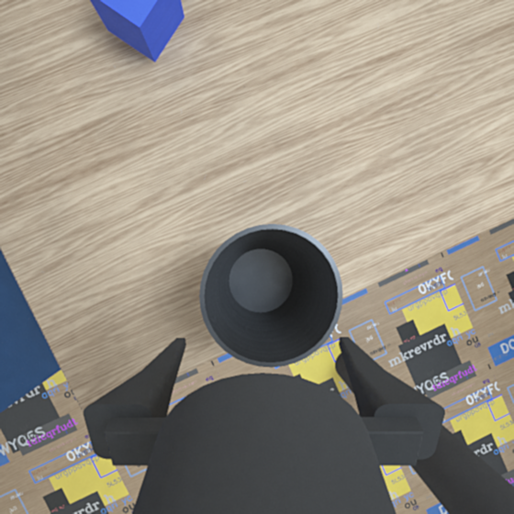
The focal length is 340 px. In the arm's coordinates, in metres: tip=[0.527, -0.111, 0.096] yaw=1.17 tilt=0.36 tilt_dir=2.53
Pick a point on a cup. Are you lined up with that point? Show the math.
Cup: at (271, 296)
Where the gripper would land: (248, 293)
Error right in the picture ≈ 0.020 m
Error up in the picture ≈ -0.003 m
Picture right, in the arm's axes = (cos(yaw), sin(yaw)) = (cos(1.17), sin(1.17)) = (0.390, 0.921)
Picture up, in the arm's axes = (-sin(yaw), cos(yaw)) = (-0.921, 0.390)
Move = error right * picture right + error up * picture up = 0.020 * (0.390, 0.921) + (-0.003) * (-0.921, 0.390) = (0.011, 0.017) m
Target = tip + move = (0.527, -0.111) + (0.011, 0.017) = (0.538, -0.094) m
Length of the move = sqrt(0.011^2 + 0.017^2) = 0.02025 m
Lined up (within 0.02 m)? 0.02025 >= 0.02, so no
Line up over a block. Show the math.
Block: at (141, 22)
Where the gripper would land: (248, 293)
Error right in the picture ≈ -0.077 m
Error up in the picture ≈ 0.205 m
Picture right, in the arm's axes = (cos(yaw), sin(yaw)) = (cos(1.17), sin(1.17)) = (0.390, 0.921)
Picture up, in the arm's axes = (-sin(yaw), cos(yaw)) = (-0.921, 0.390)
Move = error right * picture right + error up * picture up = -0.077 * (0.390, 0.921) + 0.205 * (-0.921, 0.390) = (-0.219, 0.009) m
Target = tip + move = (0.527, -0.111) + (-0.219, 0.009) = (0.308, -0.102) m
Length of the move = sqrt((-0.219)^2 + 0.009^2) = 0.219 m
Lined up before the move (within 0.02 m)? 0.219 >= 0.02, so no
